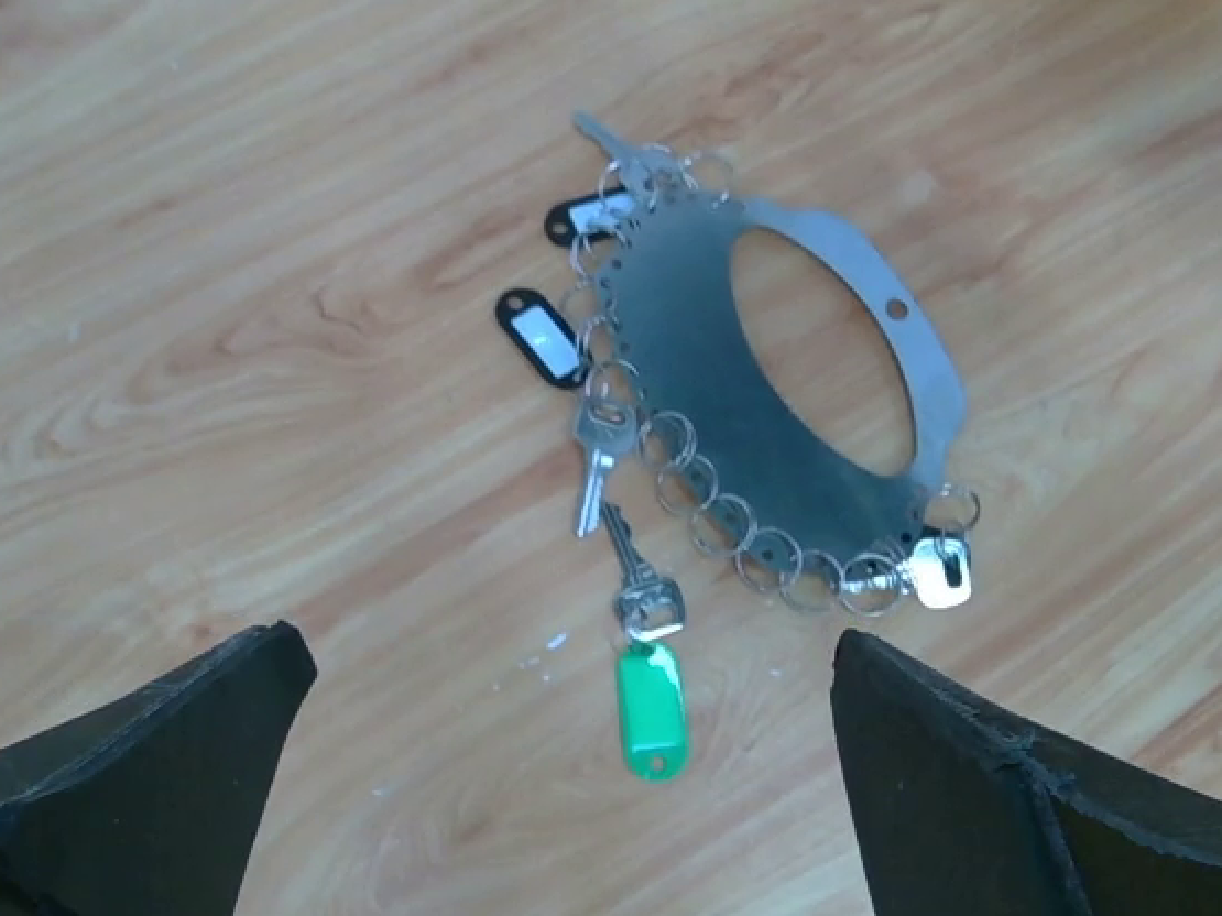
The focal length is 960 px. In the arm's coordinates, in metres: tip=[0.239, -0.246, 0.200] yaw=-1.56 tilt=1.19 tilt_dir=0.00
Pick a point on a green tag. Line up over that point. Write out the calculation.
Green tag: pixel (655, 738)
Going straight down, the gripper lands at: (544, 750)
Gap right in the image ≈ 0.038 m
Gap up in the image ≈ 0.004 m
Image right, in the arm's axes = (cos(yaw), sin(yaw)) = (cos(-1.56), sin(-1.56)) = (0.011, -1.000)
Image up, in the arm's axes = (-sin(yaw), cos(yaw)) = (1.000, 0.011)
Move = gap right * image right + gap up * image up = 0.038 * (0.011, -1.000) + 0.004 * (1.000, 0.011) = (0.004, -0.038) m
Target = tip + move = (0.239, -0.246) + (0.004, -0.038) = (0.243, -0.284) m
Distance to move = sqrt(0.004^2 + (-0.038)^2) = 0.038 m
Lined up to begin with (within 0.02 m)? 0.038 >= 0.02, so no
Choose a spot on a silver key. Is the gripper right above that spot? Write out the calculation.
Silver key: pixel (648, 606)
Going straight down, the gripper lands at: (544, 750)
Gap right in the image ≈ 0.037 m
Gap up in the image ≈ 0.051 m
Image right, in the arm's axes = (cos(yaw), sin(yaw)) = (cos(-1.56), sin(-1.56)) = (0.011, -1.000)
Image up, in the arm's axes = (-sin(yaw), cos(yaw)) = (1.000, 0.011)
Move = gap right * image right + gap up * image up = 0.037 * (0.011, -1.000) + 0.051 * (1.000, 0.011) = (0.051, -0.036) m
Target = tip + move = (0.239, -0.246) + (0.051, -0.036) = (0.290, -0.282) m
Distance to move = sqrt(0.051^2 + (-0.036)^2) = 0.062 m
Lined up (within 0.02 m)? 0.062 >= 0.02, so no
